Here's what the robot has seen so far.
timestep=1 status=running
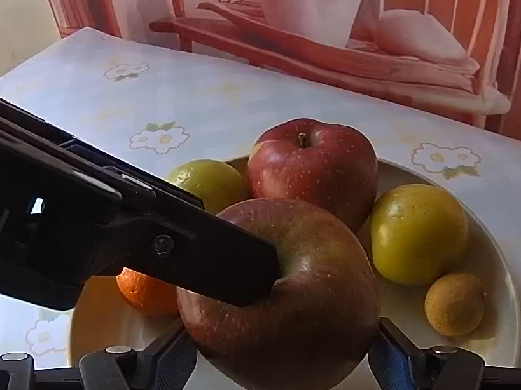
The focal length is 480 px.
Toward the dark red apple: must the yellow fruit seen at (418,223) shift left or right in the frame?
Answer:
left
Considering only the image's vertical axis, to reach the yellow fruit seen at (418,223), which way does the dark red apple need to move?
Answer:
up
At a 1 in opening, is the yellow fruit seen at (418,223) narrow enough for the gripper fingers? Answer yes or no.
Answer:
no
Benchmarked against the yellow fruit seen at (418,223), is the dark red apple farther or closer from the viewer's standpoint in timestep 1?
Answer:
closer
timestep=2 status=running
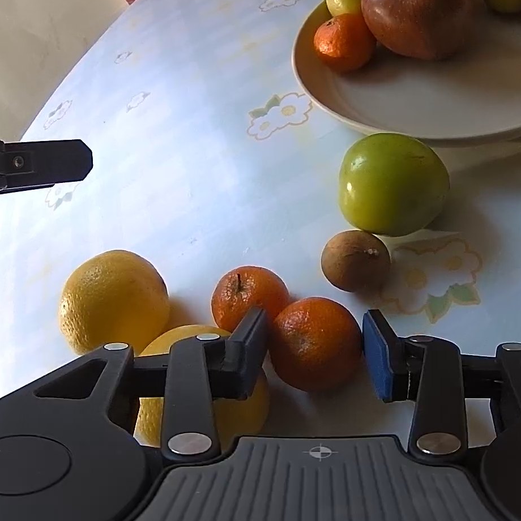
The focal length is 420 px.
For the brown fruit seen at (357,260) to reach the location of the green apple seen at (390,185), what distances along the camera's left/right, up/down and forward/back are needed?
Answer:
0.5 in to the right, 1.2 in up, 0.2 in back
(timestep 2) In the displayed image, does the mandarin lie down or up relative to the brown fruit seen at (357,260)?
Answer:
down
